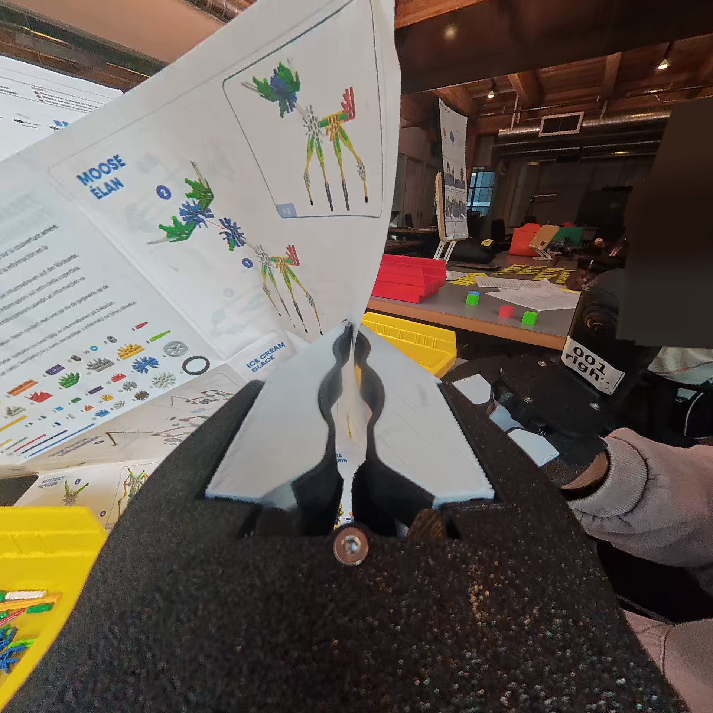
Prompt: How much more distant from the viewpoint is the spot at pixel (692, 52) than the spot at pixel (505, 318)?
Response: 3444mm

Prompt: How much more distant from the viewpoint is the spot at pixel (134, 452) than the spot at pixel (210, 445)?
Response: 253mm

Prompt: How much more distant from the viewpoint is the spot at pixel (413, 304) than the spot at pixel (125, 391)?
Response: 599mm

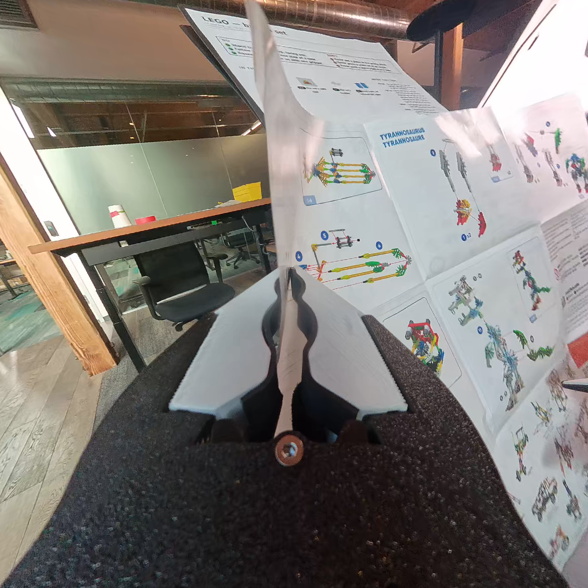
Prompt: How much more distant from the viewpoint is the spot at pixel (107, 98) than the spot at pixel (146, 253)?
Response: 784mm

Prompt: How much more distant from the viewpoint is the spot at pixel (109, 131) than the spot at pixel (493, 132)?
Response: 2399mm

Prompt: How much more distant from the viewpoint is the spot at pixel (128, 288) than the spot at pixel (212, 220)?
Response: 2352mm

